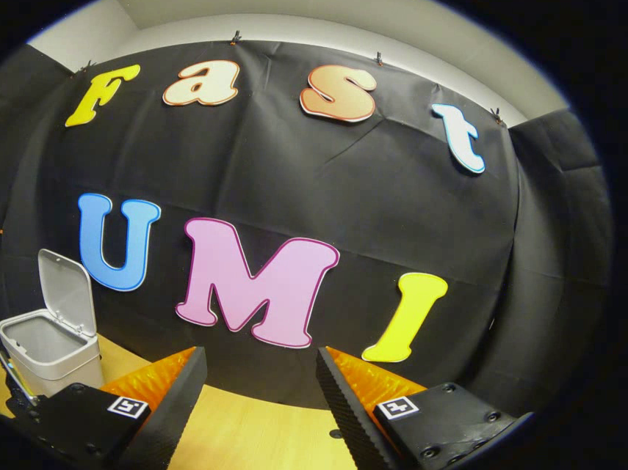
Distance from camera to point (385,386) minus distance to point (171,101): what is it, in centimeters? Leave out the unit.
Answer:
-43.9
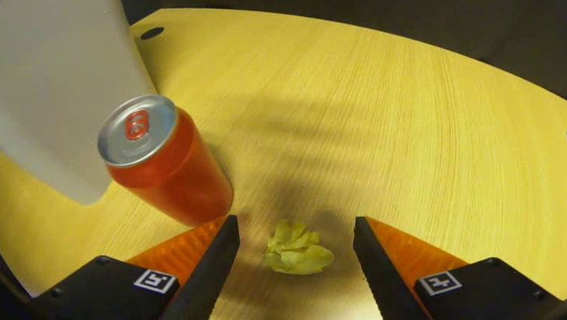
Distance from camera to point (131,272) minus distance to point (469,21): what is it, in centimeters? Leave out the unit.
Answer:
-20.2
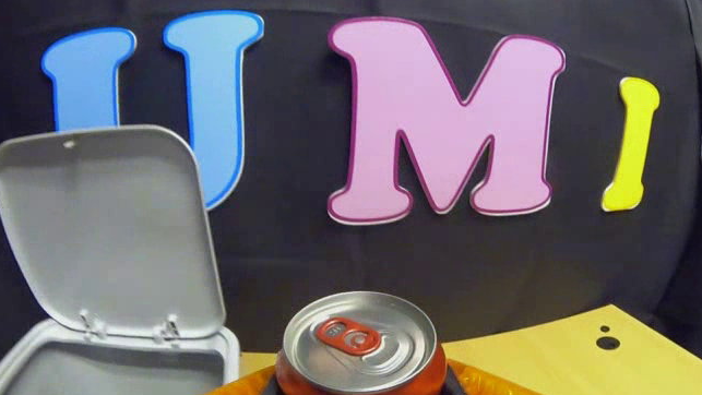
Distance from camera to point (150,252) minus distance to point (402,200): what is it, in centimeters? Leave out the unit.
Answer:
-24.5
